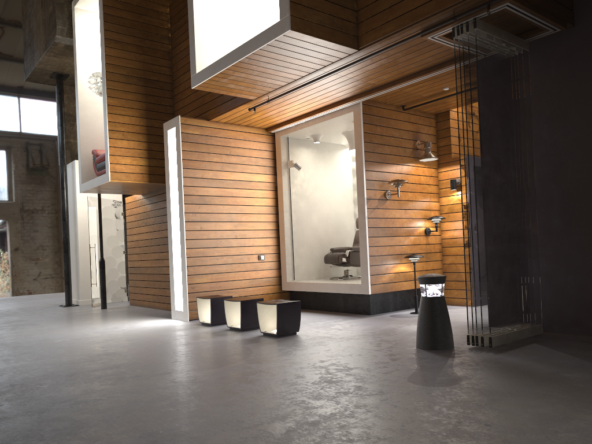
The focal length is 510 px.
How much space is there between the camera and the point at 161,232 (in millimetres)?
9446

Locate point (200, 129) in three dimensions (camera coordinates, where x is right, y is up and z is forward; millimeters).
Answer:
(-1471, 1820, 7871)

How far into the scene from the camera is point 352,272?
957cm

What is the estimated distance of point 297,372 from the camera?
4100 mm

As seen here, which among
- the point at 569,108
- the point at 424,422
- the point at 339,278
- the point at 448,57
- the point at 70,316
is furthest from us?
the point at 70,316

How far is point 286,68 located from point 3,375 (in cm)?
423

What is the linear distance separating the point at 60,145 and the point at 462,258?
344 inches

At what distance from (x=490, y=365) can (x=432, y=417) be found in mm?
1386

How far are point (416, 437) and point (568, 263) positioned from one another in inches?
137

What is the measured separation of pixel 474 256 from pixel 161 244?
6.31 metres

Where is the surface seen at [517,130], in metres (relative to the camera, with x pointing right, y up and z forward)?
(2.16, 1.15, 5.00)

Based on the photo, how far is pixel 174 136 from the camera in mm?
7815

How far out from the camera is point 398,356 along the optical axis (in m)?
4.49

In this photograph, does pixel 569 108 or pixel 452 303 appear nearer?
pixel 569 108

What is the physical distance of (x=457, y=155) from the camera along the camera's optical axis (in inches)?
319

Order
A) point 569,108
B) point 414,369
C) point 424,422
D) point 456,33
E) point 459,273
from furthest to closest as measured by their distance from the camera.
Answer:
point 459,273, point 569,108, point 456,33, point 414,369, point 424,422

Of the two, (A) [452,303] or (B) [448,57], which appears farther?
(A) [452,303]

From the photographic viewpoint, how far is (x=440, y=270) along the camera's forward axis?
26.8ft

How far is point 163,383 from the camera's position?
3.92 metres

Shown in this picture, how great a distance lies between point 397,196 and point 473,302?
311 cm

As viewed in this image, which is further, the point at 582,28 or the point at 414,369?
the point at 582,28

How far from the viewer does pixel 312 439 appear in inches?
103

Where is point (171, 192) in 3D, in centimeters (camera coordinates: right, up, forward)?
(-192, 86, 794)
